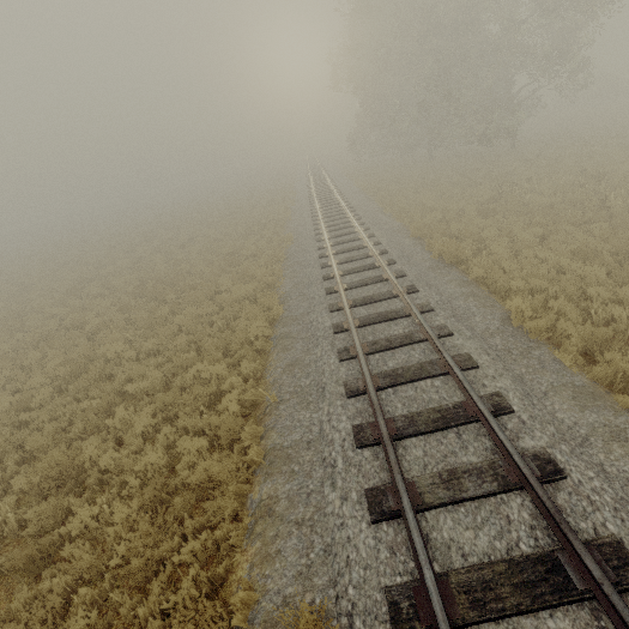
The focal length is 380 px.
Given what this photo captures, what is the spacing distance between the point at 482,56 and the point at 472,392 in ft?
86.6

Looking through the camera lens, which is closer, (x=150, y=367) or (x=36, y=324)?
(x=150, y=367)

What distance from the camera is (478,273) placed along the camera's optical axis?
35.7ft

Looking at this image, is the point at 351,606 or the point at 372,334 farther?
the point at 372,334

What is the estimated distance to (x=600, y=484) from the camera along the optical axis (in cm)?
468

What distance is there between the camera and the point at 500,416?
5.90 m

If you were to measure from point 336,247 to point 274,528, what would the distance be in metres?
11.8

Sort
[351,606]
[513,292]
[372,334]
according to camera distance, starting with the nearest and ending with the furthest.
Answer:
[351,606], [372,334], [513,292]

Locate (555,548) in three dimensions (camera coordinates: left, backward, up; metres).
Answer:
(-2.55, -4.14, -2.45)

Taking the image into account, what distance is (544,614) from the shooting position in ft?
12.3

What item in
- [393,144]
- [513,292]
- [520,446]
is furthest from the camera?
[393,144]

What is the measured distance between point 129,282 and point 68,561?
49.1 feet

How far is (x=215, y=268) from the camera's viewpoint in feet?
57.2

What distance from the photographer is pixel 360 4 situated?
2558 cm

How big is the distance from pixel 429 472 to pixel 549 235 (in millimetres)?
11043

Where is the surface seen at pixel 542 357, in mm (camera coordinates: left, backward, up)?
(-4262, -7082, -790)

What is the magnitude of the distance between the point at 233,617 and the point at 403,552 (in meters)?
2.21

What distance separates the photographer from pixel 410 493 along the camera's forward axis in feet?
16.8

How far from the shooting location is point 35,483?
25.0 feet

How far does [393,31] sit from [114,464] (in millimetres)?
29101

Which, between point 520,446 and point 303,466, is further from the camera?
point 303,466
